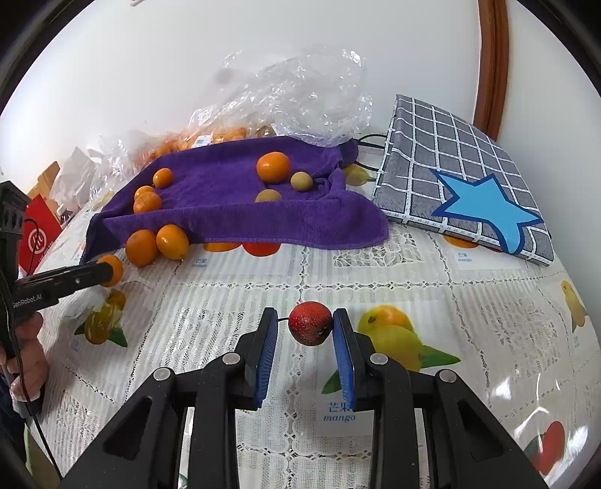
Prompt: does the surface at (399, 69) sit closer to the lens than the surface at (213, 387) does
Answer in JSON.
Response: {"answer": false}

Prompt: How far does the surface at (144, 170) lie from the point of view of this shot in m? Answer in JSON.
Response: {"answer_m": 0.319}

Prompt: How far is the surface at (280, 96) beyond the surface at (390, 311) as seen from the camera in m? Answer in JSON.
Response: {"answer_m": 0.207}

